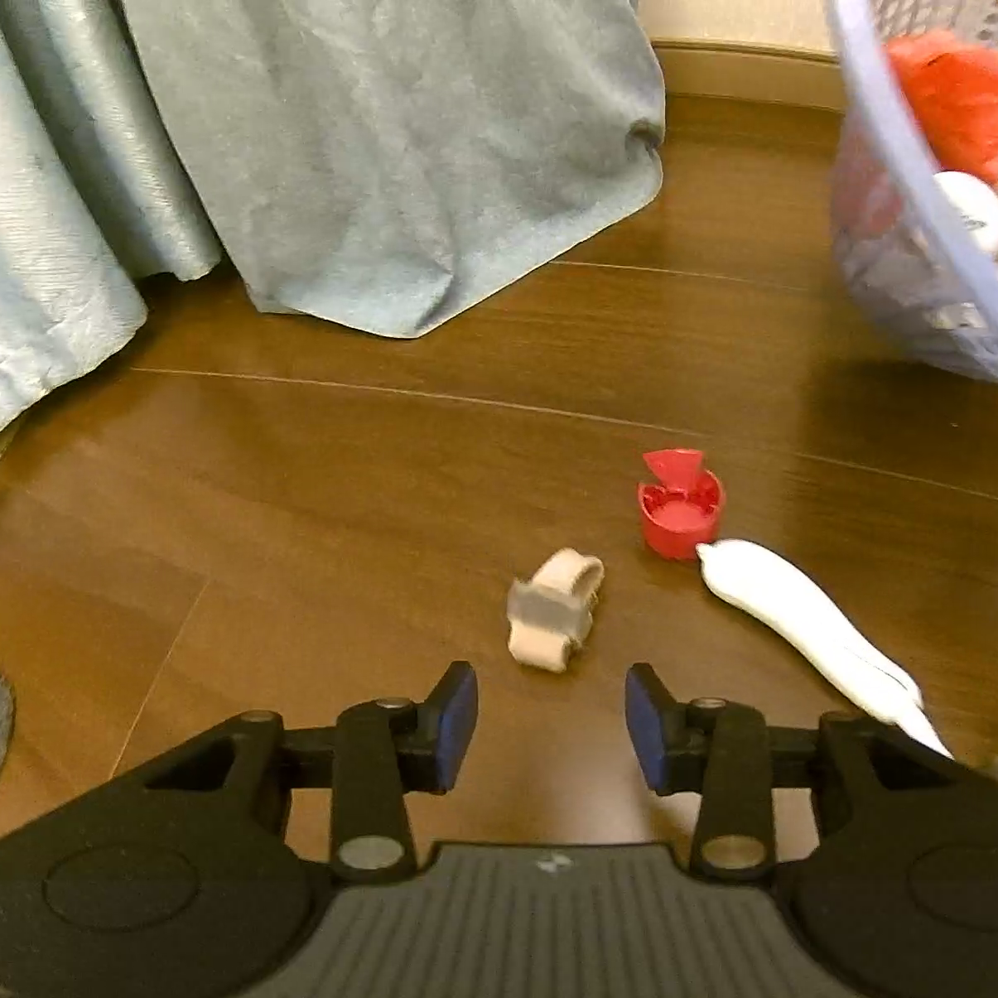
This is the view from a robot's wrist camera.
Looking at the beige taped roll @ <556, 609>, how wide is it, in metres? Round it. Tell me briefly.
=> For the beige taped roll @ <556, 609>, the width is 0.03 metres.
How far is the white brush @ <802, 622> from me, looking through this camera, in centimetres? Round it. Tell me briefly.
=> The z-distance from the camera to the white brush @ <802, 622> is 22 centimetres.
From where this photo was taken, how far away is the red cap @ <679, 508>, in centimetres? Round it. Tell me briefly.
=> Measured from the camera, the red cap @ <679, 508> is 24 centimetres away.
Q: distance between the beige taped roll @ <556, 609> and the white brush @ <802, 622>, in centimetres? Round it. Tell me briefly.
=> The distance separating the beige taped roll @ <556, 609> and the white brush @ <802, 622> is roughly 9 centimetres.
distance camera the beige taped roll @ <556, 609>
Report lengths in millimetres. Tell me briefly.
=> The depth of the beige taped roll @ <556, 609> is 215 millimetres.
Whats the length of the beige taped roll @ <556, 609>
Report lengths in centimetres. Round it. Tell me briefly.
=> Measured along its longest side, the beige taped roll @ <556, 609> is about 4 centimetres.
